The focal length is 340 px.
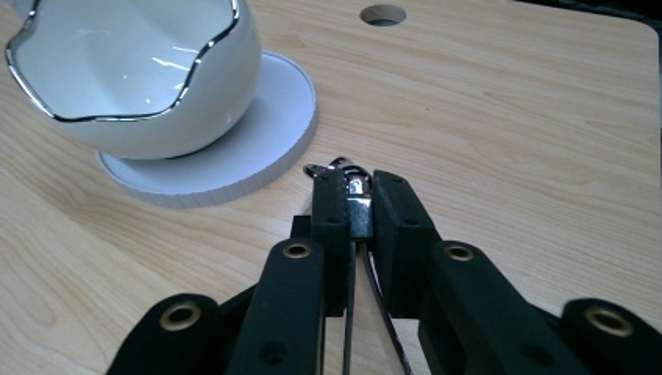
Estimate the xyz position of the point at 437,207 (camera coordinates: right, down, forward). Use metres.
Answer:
(0.068, 0.013, 0.215)

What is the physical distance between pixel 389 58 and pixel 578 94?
158 mm

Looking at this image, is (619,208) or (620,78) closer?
(619,208)

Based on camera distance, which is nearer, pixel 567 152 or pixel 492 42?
pixel 567 152

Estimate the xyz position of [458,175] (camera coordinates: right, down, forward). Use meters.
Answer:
(0.086, -0.008, 0.229)

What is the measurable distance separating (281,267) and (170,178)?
0.182m

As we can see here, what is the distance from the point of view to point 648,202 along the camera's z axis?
0.688 feet

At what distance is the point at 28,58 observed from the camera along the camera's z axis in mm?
193

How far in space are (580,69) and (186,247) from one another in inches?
13.57

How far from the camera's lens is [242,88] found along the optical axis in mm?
202

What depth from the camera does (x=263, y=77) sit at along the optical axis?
0.283 metres

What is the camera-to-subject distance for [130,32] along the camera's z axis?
24.6 centimetres

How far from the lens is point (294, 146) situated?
0.233m

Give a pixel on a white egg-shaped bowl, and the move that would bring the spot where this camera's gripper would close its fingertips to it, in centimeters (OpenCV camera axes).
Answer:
(133, 71), offset (-15.0, -9.0, 12.9)

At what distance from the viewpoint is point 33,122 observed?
0.935 feet

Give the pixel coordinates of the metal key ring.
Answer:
[358, 205]

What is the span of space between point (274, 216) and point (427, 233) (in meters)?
0.150

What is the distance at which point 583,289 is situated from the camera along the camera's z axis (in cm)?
17.9
